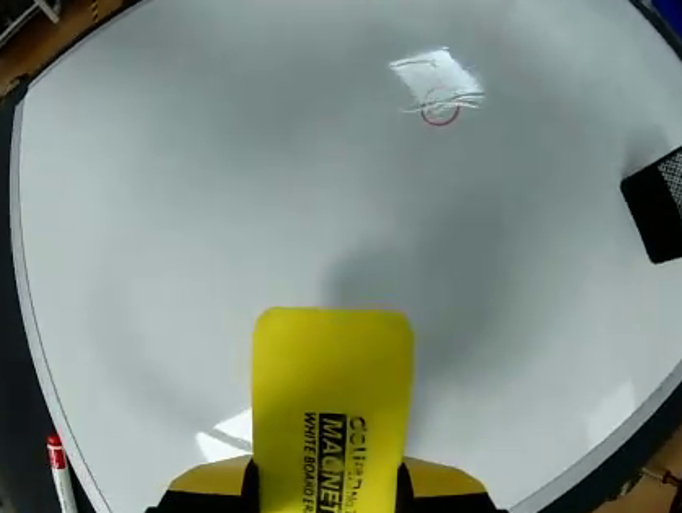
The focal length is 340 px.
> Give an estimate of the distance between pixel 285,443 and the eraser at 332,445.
0.5 in
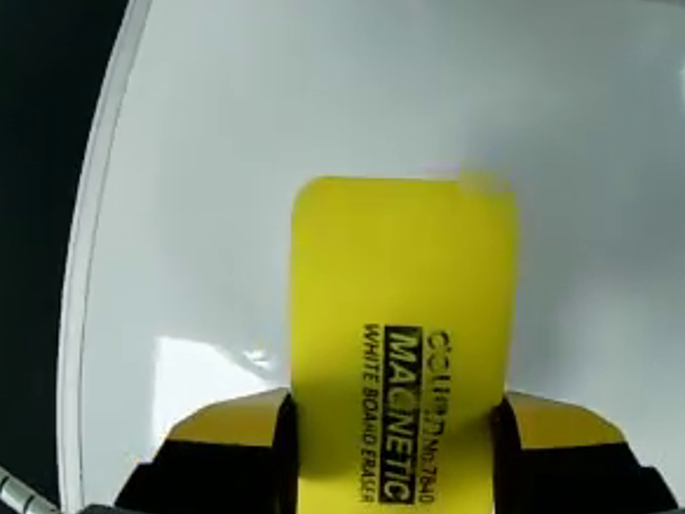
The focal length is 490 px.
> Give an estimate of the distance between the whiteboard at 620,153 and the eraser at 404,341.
7.1 in
